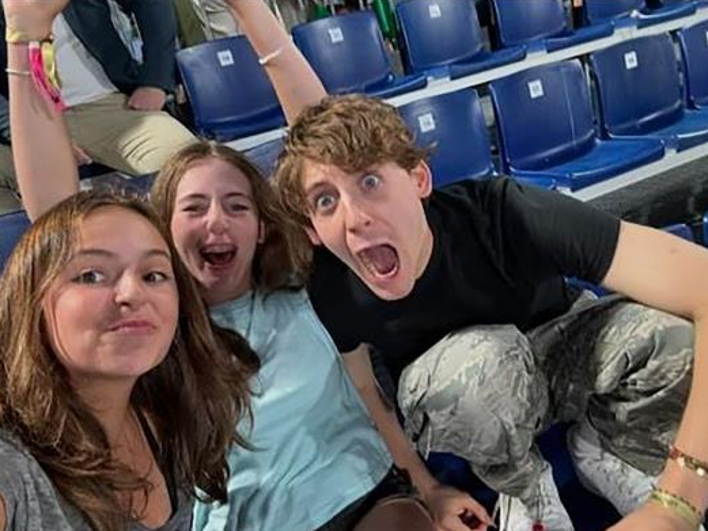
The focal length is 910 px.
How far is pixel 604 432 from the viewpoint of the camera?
3.91 feet

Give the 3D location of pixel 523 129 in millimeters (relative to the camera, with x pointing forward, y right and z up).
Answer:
(2562, 481, 385)

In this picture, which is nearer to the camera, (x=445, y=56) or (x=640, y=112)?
(x=640, y=112)

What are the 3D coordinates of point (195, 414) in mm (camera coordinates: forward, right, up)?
(1042, -183, -172)

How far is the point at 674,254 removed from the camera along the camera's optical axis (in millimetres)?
1005

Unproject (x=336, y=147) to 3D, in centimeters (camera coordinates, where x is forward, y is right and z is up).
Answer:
(103, -2, 13)

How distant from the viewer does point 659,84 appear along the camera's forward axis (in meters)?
2.84

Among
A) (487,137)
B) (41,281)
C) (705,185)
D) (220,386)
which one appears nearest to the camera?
(41,281)

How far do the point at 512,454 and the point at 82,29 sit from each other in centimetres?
70

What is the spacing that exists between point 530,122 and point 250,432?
1.66 m

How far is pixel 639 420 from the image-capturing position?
1.12 metres

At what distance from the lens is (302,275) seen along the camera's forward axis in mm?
1181

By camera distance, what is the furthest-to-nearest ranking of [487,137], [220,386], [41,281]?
[487,137]
[220,386]
[41,281]

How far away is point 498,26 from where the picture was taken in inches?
145

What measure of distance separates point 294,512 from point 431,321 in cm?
30

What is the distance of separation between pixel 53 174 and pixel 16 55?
0.18 meters

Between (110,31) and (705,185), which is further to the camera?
(705,185)

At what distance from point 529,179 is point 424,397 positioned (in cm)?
144

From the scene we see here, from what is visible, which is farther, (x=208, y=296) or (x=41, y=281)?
(x=208, y=296)

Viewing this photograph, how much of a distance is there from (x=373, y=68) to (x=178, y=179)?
2023 mm

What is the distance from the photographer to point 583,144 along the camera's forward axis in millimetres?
2656

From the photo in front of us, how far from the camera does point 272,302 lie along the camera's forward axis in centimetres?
120

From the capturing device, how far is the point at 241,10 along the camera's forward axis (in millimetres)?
902
